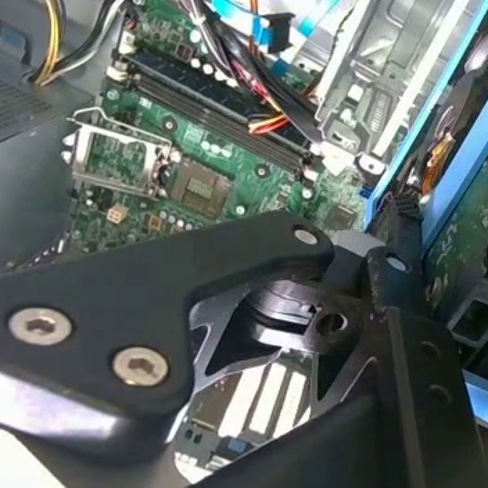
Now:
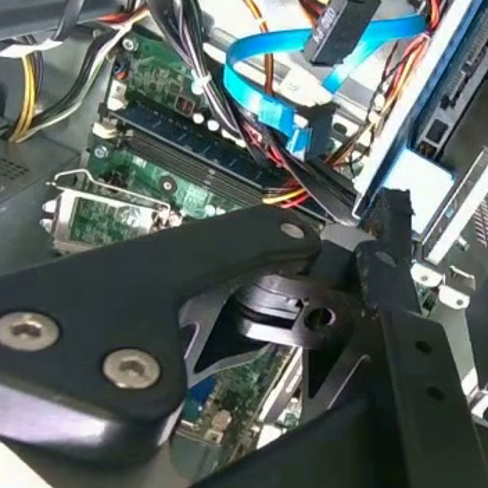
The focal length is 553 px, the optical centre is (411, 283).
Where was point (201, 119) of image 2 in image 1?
[198, 64]
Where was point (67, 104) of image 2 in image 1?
[84, 51]
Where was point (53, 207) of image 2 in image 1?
[72, 140]
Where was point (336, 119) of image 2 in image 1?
[308, 62]
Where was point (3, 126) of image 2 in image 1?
[29, 72]
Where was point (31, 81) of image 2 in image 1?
[55, 26]
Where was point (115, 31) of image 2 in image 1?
out of view
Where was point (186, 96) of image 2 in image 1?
[185, 44]
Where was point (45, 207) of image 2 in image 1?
[65, 140]
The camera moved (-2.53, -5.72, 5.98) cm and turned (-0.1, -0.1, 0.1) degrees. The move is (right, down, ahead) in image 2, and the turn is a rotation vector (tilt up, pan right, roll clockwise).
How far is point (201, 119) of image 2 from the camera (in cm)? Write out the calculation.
Match in image 1: (198, 64)
Lens distortion: small
With the camera's turn undone = (198, 64) rotated by (0.1, 0.1, -0.1) degrees = (199, 63)
Parallax in y = 63 - 119 = -56 px
Pixels from centre = 63 - 283 = -220 px
Depth = (focal length * move down - pixels from centre * move ahead) / parallax = (553 * (-5.72) - (-220) * 5.98) / (-56) = (-3163.16 - (-1315.6)) / (-56) = -1847.56 / (-56) = 33.0 cm
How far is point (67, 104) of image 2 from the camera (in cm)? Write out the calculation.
Match in image 1: (84, 51)
Lens distortion: too large to triangulate
Depth by eye: about 32.5 cm
